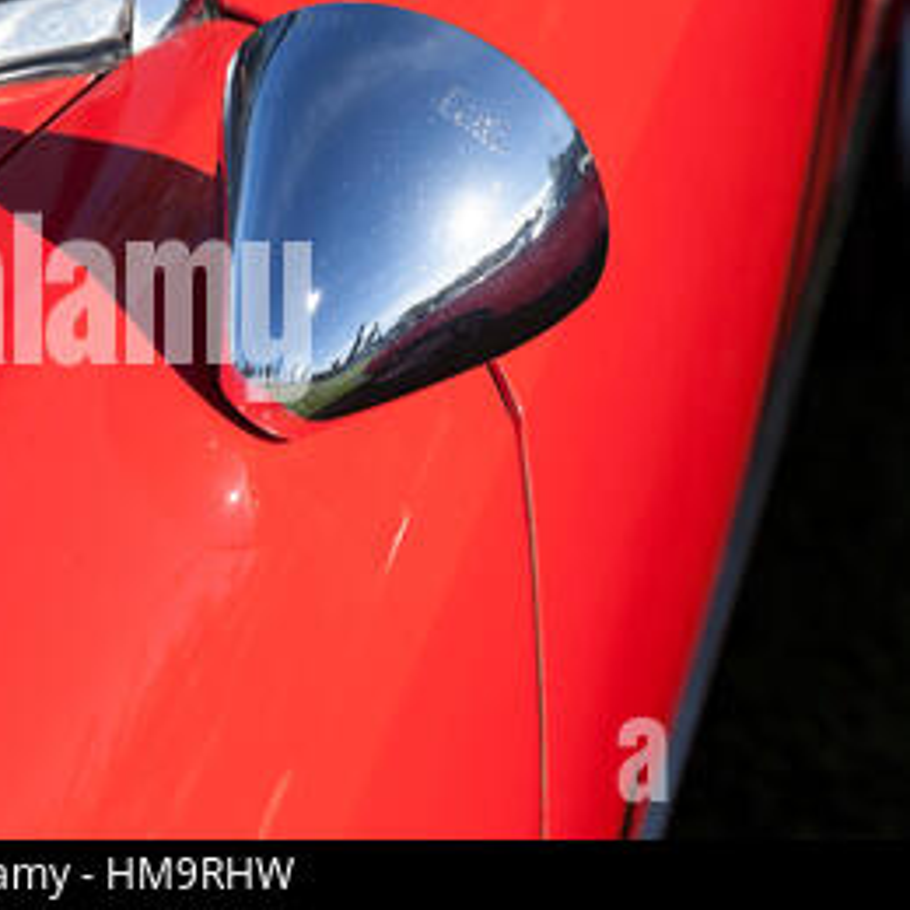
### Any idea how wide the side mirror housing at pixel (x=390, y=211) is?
About 4.7 inches.

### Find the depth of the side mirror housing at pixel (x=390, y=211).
About 33.8 inches.

